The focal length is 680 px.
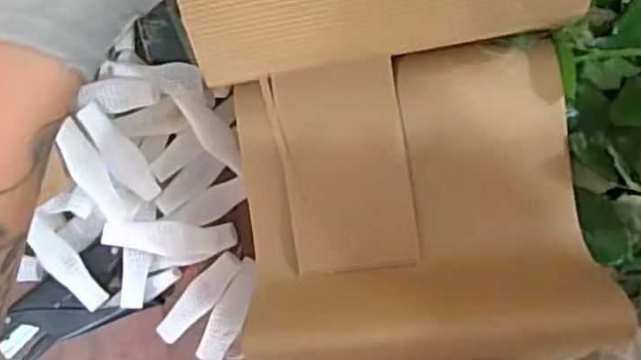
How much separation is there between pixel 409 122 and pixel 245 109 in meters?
0.110

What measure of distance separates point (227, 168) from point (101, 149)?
10.3 cm

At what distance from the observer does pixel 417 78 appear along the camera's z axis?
455 mm

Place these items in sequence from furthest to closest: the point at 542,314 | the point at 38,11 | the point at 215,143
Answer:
the point at 215,143 > the point at 542,314 > the point at 38,11

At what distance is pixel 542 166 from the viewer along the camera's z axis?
455 millimetres

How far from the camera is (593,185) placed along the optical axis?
18.01 inches

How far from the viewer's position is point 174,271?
0.572 metres

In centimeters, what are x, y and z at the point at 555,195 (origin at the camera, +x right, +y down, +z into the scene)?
(14.8, 0.9, 45.6)

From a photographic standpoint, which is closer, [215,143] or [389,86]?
[389,86]

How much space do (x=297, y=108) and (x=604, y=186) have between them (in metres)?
0.200

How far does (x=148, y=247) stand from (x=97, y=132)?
10.0 centimetres

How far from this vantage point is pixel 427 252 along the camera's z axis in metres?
0.460

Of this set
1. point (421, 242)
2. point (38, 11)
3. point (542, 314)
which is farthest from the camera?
point (421, 242)

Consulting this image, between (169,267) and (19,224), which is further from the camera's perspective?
(169,267)

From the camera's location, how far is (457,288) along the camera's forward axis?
1.446 ft

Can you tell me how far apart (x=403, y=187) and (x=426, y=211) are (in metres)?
0.022

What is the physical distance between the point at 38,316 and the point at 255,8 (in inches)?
14.58

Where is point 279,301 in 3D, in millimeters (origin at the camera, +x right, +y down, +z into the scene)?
(-29, 82, 462)

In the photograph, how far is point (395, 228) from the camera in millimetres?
457

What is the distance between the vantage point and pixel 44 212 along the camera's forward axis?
1.833 ft

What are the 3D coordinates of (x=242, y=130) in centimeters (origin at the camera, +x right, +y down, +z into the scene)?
(-5.4, -3.4, 46.3)

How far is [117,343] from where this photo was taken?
594 millimetres

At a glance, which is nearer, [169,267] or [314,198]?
[314,198]
